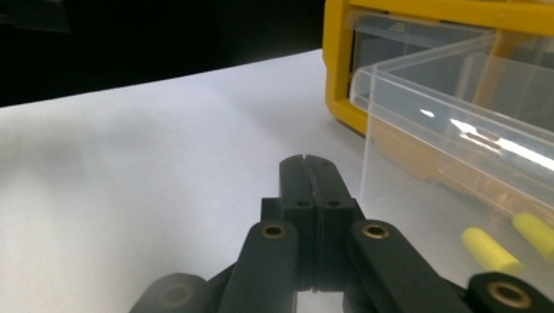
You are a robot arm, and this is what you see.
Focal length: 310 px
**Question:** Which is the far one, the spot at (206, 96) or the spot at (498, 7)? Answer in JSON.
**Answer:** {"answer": "spot at (206, 96)"}

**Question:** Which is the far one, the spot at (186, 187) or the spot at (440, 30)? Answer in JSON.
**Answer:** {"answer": "spot at (186, 187)"}

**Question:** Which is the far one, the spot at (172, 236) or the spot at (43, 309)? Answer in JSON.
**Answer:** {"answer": "spot at (172, 236)"}

